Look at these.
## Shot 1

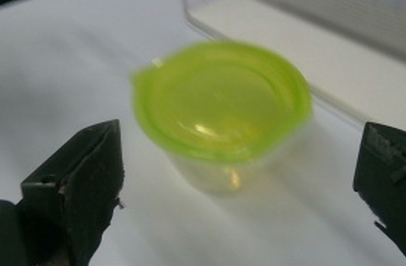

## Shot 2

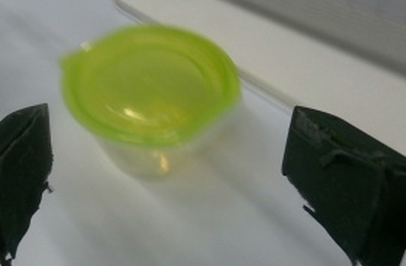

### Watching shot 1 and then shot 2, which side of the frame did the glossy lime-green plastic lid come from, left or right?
right

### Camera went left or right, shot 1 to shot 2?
right

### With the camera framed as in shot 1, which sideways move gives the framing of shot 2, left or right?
right

